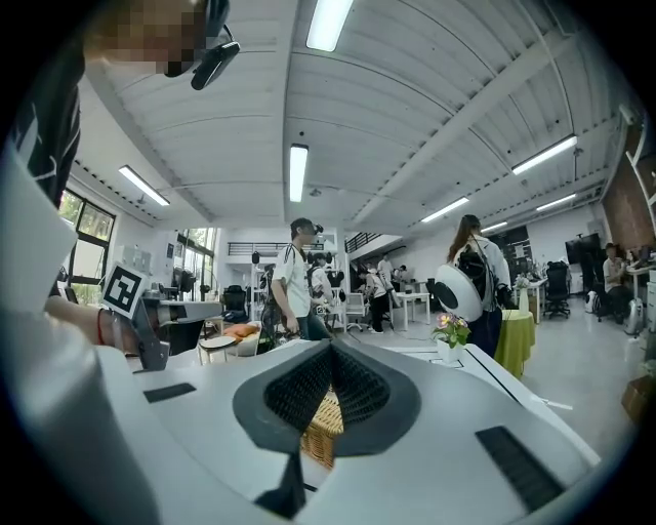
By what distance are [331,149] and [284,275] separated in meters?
1.966

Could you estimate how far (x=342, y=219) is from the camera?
432.7cm

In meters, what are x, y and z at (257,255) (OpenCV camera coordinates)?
(-1.559, -0.159, 3.123)

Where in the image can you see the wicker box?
(324, 420)

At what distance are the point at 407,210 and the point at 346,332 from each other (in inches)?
134.95

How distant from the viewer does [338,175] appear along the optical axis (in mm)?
2532

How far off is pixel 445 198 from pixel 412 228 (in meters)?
1.688

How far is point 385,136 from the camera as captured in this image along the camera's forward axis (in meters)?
1.689

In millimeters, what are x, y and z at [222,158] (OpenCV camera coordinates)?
(-1637, -1595, 1800)

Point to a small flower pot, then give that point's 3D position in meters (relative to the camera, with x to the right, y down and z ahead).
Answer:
[448, 333], at (0.356, 0.214, 0.377)

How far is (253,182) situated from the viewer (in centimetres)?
244.5

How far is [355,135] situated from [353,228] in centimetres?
281.8

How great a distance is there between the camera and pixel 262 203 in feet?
10.339

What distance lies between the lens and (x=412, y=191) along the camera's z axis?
289.1 cm

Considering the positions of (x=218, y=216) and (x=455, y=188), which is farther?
(x=218, y=216)

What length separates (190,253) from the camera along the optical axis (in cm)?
515.4

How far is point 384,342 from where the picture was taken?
259.4 cm

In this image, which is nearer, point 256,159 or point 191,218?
point 256,159
